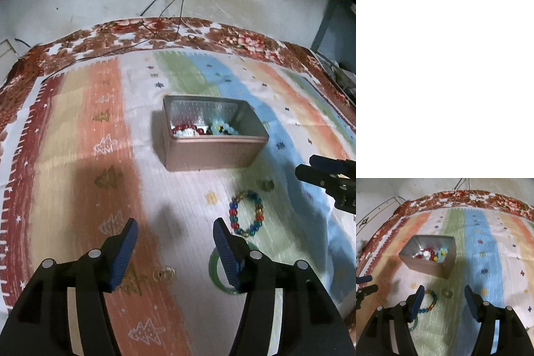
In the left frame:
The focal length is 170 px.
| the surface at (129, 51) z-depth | 45.9 centimeters |
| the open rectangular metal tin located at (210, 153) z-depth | 21.8 centimeters |
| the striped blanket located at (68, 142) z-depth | 25.1 centimeters |
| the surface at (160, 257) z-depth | 17.9 centimeters |
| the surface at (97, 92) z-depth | 32.5 centimeters |
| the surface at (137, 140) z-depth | 26.5 centimeters |
